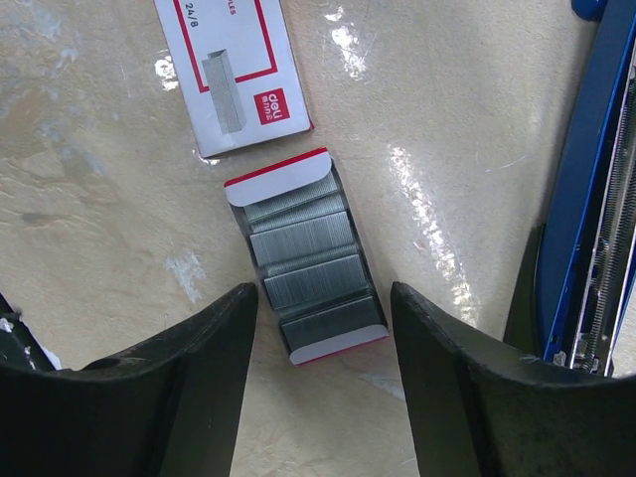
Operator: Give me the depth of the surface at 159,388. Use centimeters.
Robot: Approx. 6.5 centimeters.
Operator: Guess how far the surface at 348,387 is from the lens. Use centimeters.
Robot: Approx. 16.0 centimeters.
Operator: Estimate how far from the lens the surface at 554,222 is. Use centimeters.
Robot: Approx. 13.5 centimeters.
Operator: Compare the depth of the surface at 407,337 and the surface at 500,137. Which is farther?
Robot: The surface at 500,137.
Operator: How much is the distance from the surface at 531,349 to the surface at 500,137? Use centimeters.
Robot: Approx. 7.7 centimeters.
